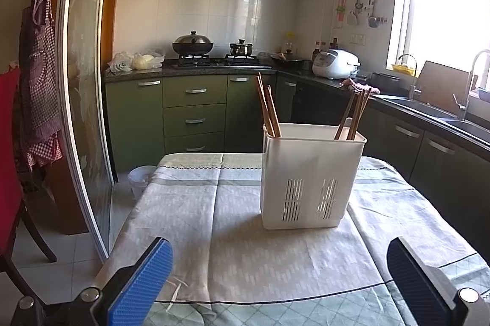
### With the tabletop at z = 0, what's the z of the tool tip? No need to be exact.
180 mm

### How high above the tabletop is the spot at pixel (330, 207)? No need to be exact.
45 mm

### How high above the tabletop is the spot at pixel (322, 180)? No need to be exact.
94 mm

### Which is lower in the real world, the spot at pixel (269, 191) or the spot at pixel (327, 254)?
The spot at pixel (327, 254)

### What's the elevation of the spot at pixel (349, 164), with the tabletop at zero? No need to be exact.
120 mm

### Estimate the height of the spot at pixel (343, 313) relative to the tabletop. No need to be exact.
0 mm

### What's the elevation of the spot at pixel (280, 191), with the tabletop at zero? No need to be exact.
75 mm

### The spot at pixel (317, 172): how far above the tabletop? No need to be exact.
107 mm

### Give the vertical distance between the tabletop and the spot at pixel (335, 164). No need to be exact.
120 mm

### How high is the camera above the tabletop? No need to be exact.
270 mm

